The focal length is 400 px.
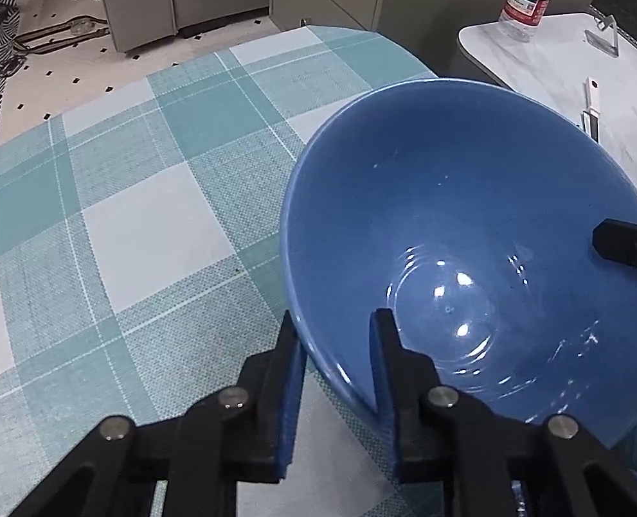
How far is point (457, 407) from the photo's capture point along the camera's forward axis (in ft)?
0.248

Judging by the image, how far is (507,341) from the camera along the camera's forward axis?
0.181m

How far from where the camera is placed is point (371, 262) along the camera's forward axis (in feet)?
0.585

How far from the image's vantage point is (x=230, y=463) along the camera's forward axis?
6.9 centimetres

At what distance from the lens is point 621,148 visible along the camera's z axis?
418 mm

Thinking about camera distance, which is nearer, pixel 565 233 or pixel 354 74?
pixel 565 233

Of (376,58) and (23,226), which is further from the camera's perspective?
(376,58)

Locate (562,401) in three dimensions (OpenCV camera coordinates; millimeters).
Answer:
(104, 65, 140)

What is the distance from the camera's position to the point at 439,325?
188 millimetres

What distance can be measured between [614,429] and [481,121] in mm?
151

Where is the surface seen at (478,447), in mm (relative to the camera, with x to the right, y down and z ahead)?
(29, 36, 64)

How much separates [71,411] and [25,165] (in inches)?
7.22

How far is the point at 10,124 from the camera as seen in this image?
814 mm

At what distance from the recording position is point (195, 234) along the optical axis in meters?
0.217

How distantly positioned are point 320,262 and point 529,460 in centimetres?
9.7

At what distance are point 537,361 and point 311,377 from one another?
111mm

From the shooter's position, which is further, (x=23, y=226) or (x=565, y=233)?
(x=23, y=226)

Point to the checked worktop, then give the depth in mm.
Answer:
(40, 243), 205 mm
